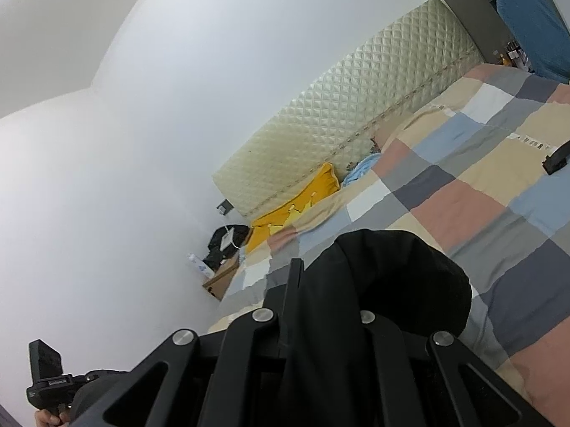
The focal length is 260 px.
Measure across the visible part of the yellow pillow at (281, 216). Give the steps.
Physical size: about 64.2 cm
Opposite edges: (246, 246), (334, 174)
Apparent size = sqrt((334 - 246)^2 + (246 - 174)^2) = 114 px
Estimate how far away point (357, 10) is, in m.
1.103
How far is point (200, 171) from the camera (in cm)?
171.0
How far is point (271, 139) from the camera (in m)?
1.438
